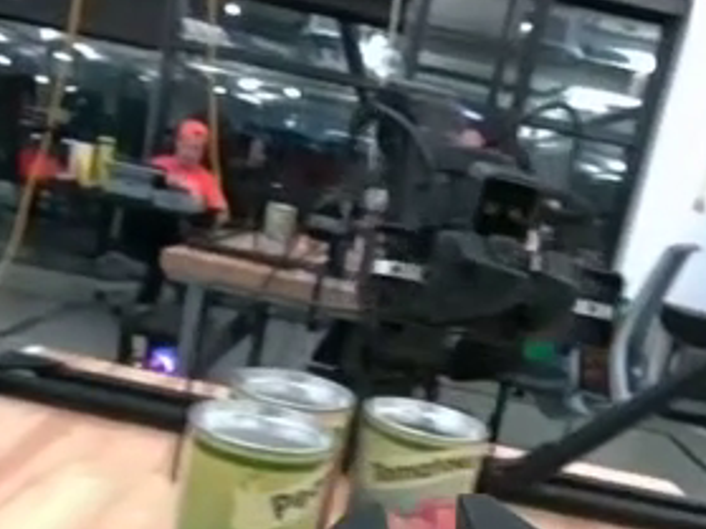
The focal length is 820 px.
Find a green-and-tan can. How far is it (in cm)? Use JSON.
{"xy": [259, 446], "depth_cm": 34.3}
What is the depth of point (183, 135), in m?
4.20
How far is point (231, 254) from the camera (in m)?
2.12
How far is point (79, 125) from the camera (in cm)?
442.1
